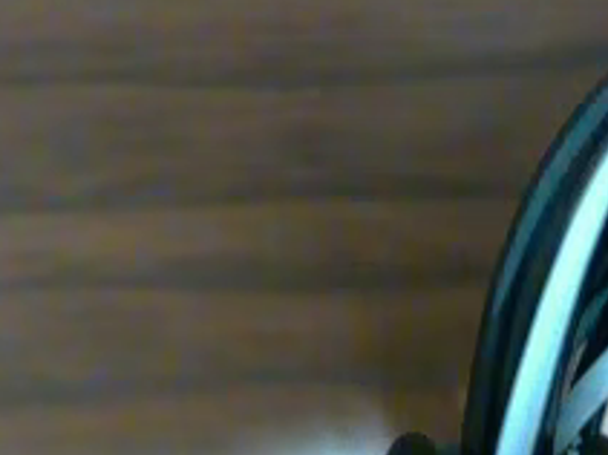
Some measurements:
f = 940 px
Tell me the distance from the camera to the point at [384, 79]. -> 10.4 cm
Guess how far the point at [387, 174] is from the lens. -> 10.6 cm
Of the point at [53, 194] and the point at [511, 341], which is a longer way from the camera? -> The point at [53, 194]
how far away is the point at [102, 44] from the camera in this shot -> 10.3 cm
